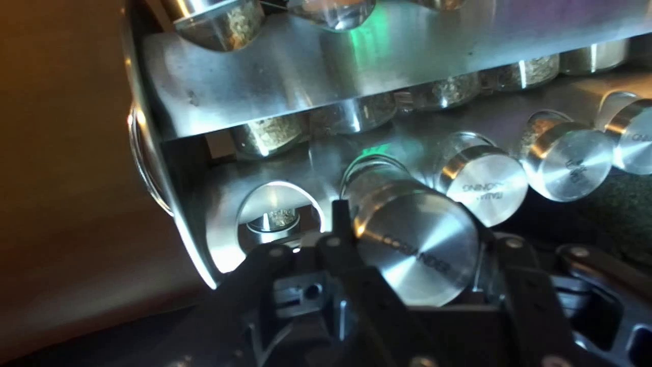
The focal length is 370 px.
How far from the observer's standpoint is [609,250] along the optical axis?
349 millimetres

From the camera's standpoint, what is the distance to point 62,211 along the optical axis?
54.0cm

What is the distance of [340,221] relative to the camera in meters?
0.144

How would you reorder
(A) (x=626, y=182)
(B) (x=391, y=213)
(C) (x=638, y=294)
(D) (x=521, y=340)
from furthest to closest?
1. (A) (x=626, y=182)
2. (B) (x=391, y=213)
3. (C) (x=638, y=294)
4. (D) (x=521, y=340)

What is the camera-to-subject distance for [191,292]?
0.616 metres

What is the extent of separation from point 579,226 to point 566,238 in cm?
1.7

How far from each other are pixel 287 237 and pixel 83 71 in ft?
1.548

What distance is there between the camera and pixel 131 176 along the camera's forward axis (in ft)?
1.809

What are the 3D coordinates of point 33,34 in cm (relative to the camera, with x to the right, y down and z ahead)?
(-38.2, -19.4, 48.4)

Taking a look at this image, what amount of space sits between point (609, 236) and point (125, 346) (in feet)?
1.715

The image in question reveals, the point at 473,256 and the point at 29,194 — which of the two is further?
the point at 29,194

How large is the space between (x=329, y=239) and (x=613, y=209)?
0.336m

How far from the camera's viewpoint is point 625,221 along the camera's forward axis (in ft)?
1.093

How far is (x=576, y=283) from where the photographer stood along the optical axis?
112mm

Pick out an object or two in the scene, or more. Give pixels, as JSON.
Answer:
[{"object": "jar", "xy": [274, 220]}]

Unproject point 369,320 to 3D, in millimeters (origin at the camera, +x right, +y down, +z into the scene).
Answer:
(9, 30, 82)

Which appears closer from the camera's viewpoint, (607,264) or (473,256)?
(607,264)

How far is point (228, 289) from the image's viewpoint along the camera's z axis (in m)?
0.100
